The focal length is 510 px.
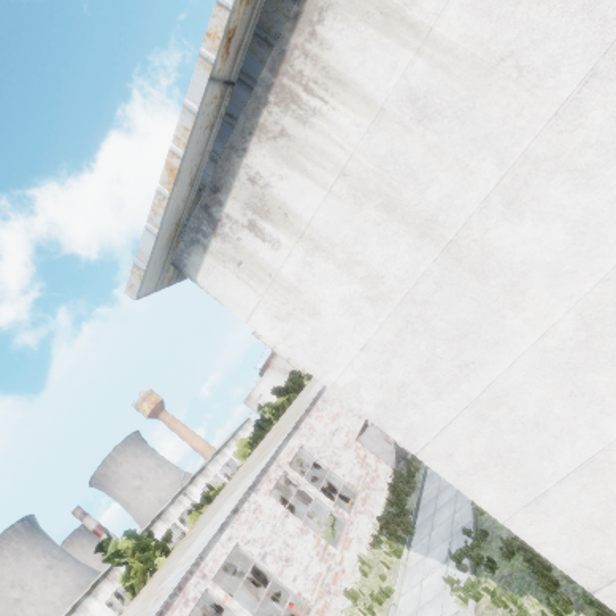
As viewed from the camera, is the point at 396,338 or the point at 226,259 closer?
the point at 396,338

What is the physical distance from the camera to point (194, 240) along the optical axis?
6.55m

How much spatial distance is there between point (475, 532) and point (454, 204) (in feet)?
31.0

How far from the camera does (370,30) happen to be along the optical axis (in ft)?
17.5

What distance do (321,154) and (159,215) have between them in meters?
1.95

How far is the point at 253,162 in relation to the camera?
19.8 feet

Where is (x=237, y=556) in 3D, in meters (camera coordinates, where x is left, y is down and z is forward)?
(3.76, 13.19, 25.38)

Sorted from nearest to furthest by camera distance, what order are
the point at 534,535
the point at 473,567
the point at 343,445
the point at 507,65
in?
the point at 507,65 < the point at 534,535 < the point at 473,567 < the point at 343,445

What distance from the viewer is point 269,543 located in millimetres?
16023

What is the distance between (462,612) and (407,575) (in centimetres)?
381

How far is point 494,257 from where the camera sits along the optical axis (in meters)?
5.50

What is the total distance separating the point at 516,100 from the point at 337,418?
67.0ft

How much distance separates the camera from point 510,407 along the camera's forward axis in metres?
5.84

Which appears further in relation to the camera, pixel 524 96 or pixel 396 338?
pixel 396 338

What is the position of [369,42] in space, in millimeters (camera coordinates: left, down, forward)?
(-569, -2557, 5357)

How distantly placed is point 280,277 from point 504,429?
318 centimetres

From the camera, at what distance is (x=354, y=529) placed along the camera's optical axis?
18802mm

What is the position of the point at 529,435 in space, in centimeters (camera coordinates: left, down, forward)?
(-250, 148, 586)

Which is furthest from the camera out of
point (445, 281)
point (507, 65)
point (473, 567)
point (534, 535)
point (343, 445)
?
point (343, 445)

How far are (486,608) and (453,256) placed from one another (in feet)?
26.6

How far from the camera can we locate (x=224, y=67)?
18.1 feet

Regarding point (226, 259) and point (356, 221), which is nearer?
point (356, 221)

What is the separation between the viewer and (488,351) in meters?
5.76
